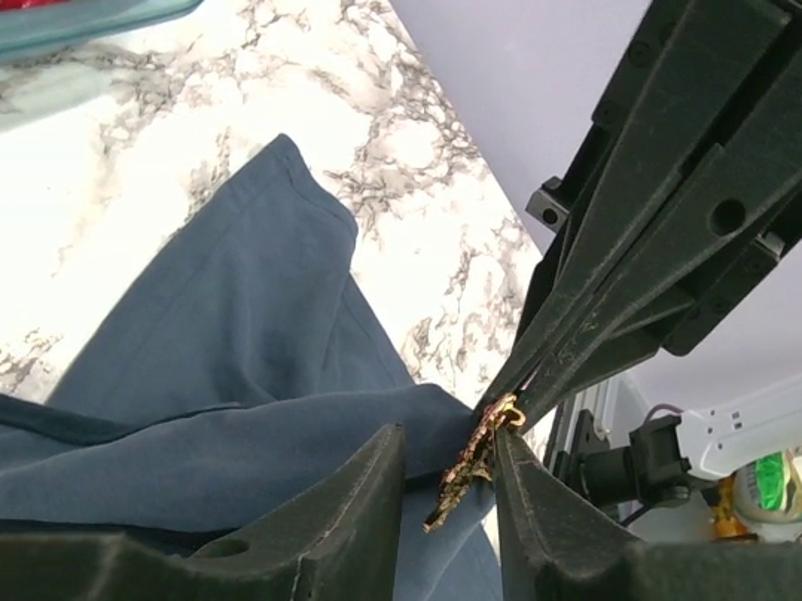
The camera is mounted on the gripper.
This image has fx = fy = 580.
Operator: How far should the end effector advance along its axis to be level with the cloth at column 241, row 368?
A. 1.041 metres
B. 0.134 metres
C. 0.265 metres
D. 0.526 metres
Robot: B.
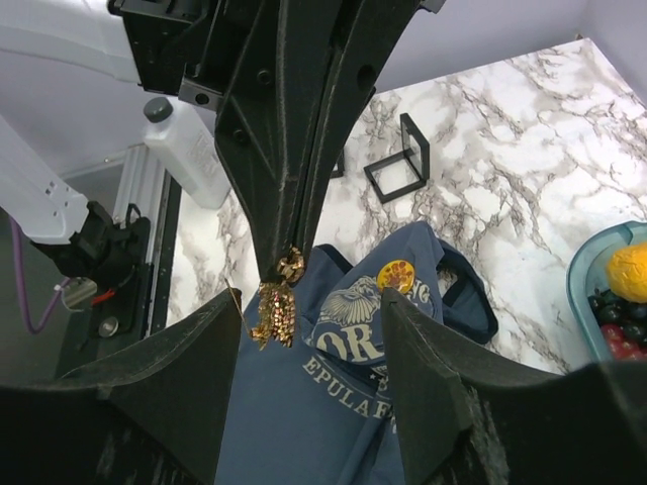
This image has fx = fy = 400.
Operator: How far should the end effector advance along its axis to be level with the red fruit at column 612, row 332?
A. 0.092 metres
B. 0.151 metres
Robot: A.
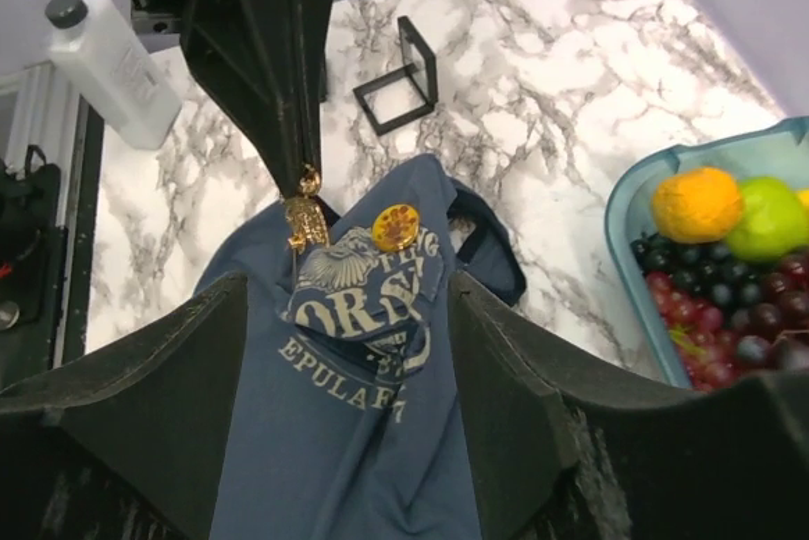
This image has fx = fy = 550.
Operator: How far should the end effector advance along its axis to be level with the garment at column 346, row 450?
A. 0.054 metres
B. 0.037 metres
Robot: A.
